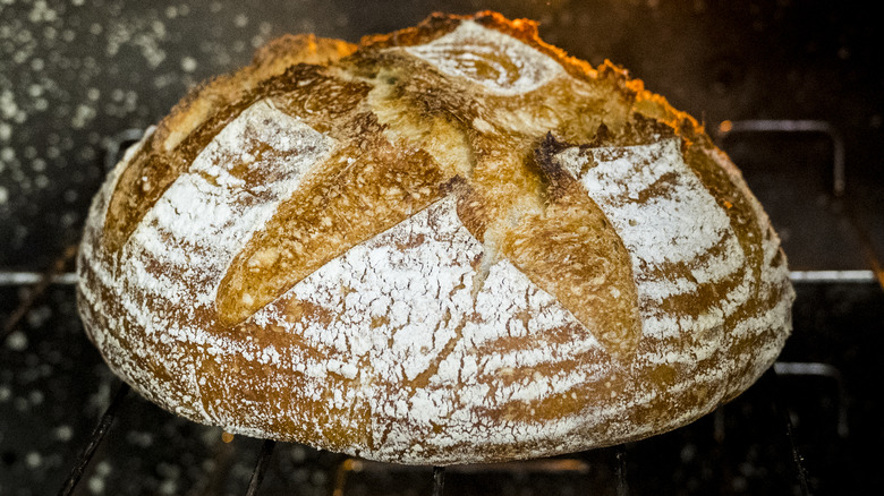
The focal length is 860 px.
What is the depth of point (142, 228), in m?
0.30
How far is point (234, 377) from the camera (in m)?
0.28
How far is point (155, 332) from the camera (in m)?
0.29
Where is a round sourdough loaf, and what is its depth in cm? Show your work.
Pixel: (434, 250)
Opposite edges: (83, 239), (785, 267)
Apparent size = sqrt((785 - 83)**2 + (267 - 239)**2) = 703 px
True size ~ 23.5 cm
Depth = focal length * true size / apparent size = 860 * 23.5 / 703 = 28.7 cm
